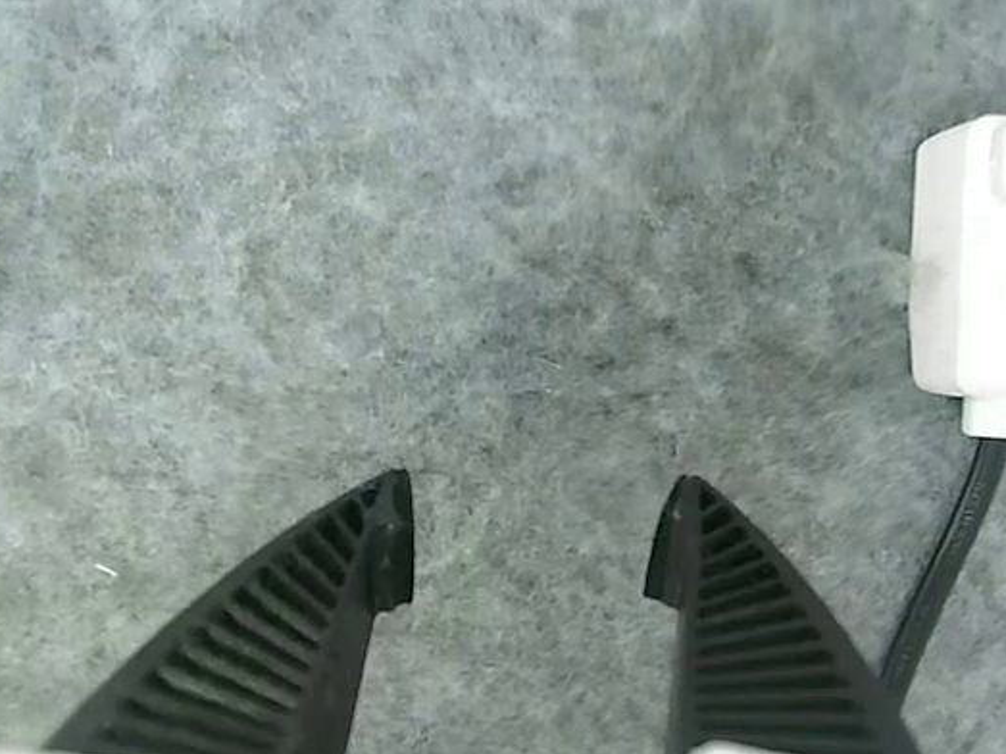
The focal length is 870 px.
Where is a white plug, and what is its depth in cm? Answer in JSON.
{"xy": [995, 304], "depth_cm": 15.2}
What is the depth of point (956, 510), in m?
0.168
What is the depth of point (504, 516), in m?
0.167
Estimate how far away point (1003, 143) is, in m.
0.150
